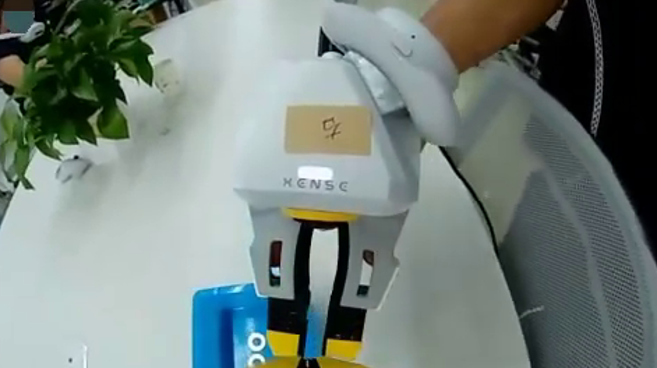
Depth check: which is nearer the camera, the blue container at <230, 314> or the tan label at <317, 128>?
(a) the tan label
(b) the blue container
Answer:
a
